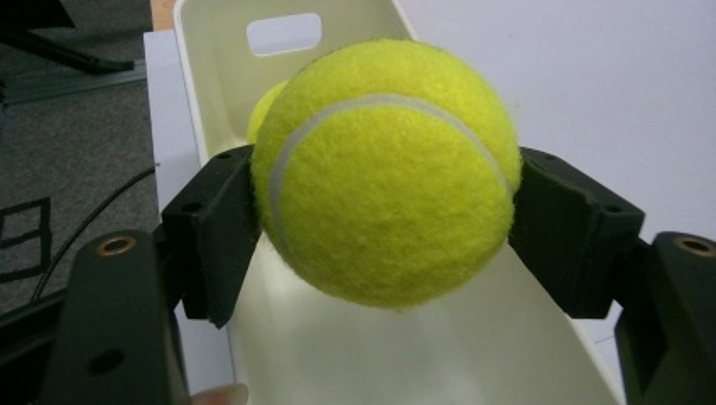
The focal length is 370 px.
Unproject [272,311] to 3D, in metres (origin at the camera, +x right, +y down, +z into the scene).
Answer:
(-0.044, 0.058, 0.194)

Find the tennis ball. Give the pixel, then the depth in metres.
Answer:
[384,172], 0.075 metres

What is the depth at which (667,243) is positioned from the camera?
2.66 inches

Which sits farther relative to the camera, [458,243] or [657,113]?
[657,113]

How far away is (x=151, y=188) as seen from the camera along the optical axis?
960 mm

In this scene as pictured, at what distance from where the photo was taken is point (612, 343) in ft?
0.627

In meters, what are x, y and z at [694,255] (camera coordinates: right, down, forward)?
(0.060, 0.010, 0.064)

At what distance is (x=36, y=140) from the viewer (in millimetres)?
1001

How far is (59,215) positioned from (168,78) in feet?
2.924

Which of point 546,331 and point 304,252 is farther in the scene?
point 546,331

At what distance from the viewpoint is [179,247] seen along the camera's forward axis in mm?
74

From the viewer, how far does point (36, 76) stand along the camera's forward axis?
108.4cm

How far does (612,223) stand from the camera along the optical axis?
0.234 ft

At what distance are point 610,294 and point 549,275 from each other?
12 mm

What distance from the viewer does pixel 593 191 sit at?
0.256 feet

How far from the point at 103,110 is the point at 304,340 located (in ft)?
3.885

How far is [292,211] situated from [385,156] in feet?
0.081

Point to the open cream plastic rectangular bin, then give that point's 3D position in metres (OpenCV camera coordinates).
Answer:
[228, 68], at (-0.070, -0.073, 0.199)

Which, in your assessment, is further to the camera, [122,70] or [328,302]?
[122,70]
